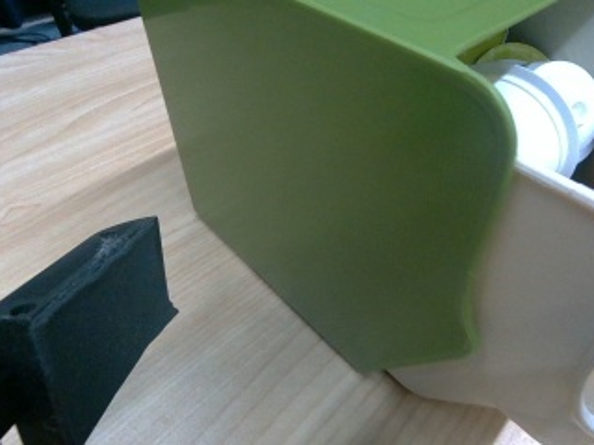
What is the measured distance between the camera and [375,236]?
4.08 inches

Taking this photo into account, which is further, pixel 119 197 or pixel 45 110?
pixel 45 110

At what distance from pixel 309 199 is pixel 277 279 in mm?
63

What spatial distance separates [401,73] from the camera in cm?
7.2

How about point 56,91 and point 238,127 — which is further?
point 56,91

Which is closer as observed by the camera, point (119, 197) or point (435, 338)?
point (435, 338)

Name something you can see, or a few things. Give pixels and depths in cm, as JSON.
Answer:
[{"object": "drawer wall", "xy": [561, 305], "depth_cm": 6.5}]

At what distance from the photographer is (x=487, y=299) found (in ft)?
0.261

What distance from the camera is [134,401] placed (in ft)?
0.510

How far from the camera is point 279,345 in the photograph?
16.9 centimetres

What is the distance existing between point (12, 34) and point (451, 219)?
225.2 cm

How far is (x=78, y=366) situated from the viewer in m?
0.068

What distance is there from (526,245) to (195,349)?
141mm

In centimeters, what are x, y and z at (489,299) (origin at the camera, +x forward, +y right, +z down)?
(7.9, 3.9, 1.6)

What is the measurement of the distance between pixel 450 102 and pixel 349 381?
12.4 cm

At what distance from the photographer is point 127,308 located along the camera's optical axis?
0.080 meters

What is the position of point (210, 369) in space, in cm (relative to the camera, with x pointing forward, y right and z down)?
(16.3, -3.4, 5.9)

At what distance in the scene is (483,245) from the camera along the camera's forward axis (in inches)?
3.15
